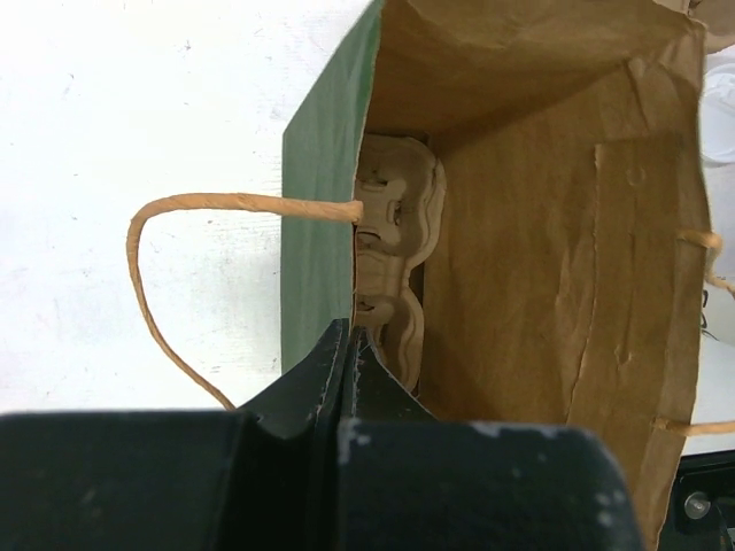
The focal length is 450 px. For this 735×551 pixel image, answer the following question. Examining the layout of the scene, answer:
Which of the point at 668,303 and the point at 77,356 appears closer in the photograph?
the point at 668,303

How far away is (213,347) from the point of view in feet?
1.314

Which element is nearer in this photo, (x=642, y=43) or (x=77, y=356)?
(x=642, y=43)

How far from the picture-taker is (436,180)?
1.067 ft

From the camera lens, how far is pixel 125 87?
37.0 centimetres

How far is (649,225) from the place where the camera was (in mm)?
174

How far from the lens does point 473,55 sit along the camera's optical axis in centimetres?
18.4

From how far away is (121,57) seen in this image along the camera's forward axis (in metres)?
0.368

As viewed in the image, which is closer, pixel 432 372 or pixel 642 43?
pixel 642 43

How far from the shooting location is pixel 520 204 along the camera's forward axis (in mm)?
244

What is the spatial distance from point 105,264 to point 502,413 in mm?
338

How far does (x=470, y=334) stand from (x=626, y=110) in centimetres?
15.6

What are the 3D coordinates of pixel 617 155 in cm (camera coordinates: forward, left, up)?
(18.5, -10.5, 5.2)

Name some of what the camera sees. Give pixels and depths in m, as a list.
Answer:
- brown cup carrier [397, 230]: 0.348 m
- bag [551, 230]: 0.224 m

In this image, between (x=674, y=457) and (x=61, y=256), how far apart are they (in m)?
0.437

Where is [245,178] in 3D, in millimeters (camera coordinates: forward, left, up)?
(390, 104, 88)

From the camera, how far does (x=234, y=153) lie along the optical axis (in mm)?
387

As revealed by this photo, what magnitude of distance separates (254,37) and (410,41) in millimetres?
256
